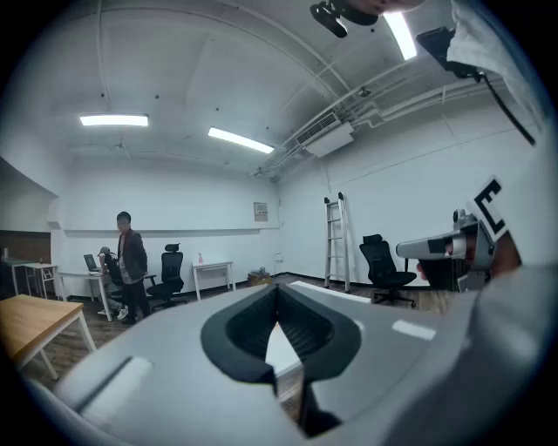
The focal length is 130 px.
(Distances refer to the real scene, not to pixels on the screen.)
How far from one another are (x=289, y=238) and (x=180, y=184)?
275.0cm

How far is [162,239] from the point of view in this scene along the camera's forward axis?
201.0 centimetres

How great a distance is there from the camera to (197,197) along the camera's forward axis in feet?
8.00

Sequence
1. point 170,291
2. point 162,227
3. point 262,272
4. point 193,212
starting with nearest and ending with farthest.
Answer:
point 170,291 < point 162,227 < point 193,212 < point 262,272

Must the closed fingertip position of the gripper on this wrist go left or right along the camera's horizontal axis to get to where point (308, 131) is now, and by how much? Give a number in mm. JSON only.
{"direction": "right", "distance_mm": 557}

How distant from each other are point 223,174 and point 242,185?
0.52 meters

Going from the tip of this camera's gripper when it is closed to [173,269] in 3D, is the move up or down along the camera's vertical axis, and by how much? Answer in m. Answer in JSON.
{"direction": "down", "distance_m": 0.712}

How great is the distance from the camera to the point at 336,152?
2.27m

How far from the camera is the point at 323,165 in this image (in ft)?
8.33

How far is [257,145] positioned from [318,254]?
2362mm

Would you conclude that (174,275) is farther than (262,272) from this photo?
No

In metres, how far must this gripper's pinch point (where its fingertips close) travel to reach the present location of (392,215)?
2.31

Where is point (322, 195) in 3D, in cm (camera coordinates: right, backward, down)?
(99.5, -257.4, -55.4)

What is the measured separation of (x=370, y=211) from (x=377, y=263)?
0.87m

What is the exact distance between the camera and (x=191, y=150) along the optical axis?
7.163 ft

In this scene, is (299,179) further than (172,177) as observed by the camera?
Yes

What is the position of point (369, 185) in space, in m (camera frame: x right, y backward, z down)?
(1.582, -1.855, -0.606)

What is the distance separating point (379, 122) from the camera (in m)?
1.51

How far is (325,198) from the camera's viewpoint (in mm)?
2406

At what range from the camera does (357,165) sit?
1993 mm

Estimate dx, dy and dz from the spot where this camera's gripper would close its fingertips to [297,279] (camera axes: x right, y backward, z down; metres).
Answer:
(0.553, -2.786, 1.276)

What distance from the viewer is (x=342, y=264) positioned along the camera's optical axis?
7.222 ft

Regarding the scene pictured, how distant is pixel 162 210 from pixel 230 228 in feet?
4.63

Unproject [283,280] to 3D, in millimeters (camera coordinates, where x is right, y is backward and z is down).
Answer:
(239, -2948, 1367)

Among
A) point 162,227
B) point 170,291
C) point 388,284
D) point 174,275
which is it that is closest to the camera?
point 388,284

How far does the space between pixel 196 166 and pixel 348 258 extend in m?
3.43
